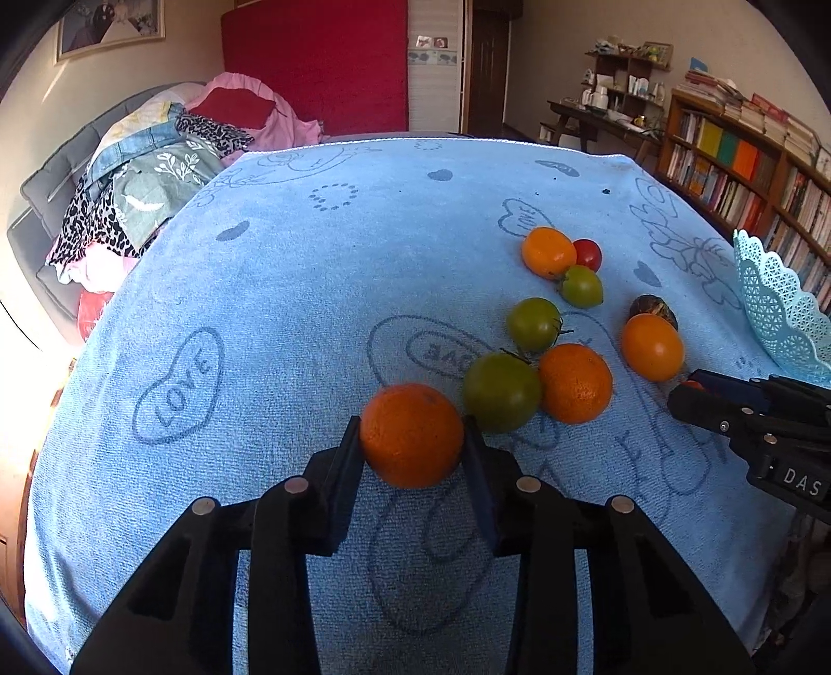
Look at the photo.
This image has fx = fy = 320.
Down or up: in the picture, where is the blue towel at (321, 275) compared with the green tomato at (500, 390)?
Up

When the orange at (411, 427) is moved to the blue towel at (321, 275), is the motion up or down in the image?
Up

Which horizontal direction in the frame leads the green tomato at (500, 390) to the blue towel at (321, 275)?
Left

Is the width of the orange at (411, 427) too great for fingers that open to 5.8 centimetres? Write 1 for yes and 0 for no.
0

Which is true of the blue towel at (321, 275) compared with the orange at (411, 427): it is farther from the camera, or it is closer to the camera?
Farther

